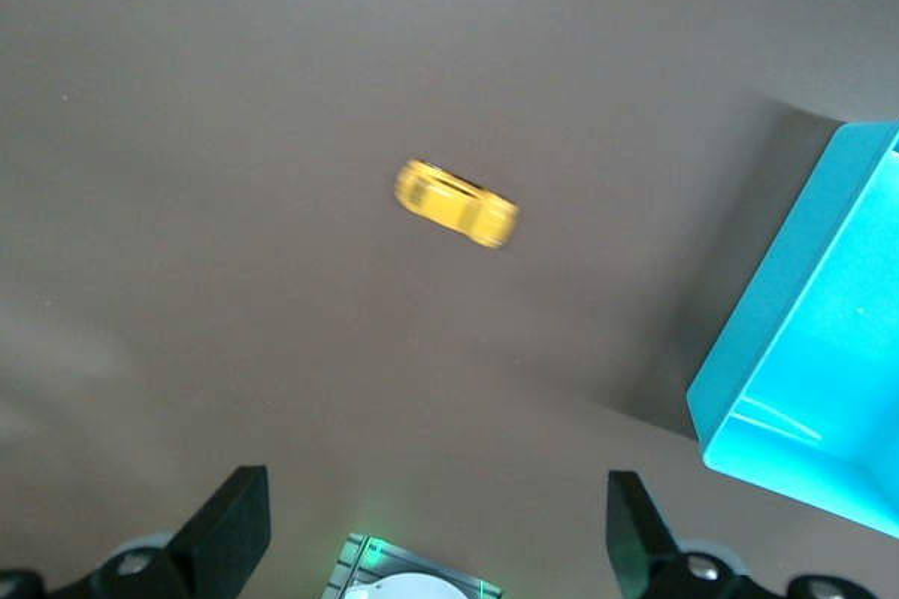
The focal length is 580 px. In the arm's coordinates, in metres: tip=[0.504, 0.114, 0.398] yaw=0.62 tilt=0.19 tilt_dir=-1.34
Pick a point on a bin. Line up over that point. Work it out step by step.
Bin: pixel (762, 315)
Spot straight below the gripper: (496, 214)
Offset right in the picture ≈ 0.236 m
Offset up in the picture ≈ -0.080 m
Picture right, in the arm's axes = (cos(yaw), sin(yaw)) = (cos(0.62), sin(0.62)) = (0.814, 0.581)
Picture up, in the arm's axes = (-sin(yaw), cos(yaw)) = (-0.581, 0.814)
Move = offset right × picture right + offset up × picture up = 0.236 × (0.814, 0.581) + (-0.080) × (-0.581, 0.814) = (0.239, 0.072) m
New position = tip + move = (0.504, 0.114) + (0.239, 0.072) = (0.743, 0.186) m
Length of the move = √(0.239² + 0.072²) = 0.250 m
Lined up to begin with (within 0.02 m)? 0.250 ≥ 0.02, so no
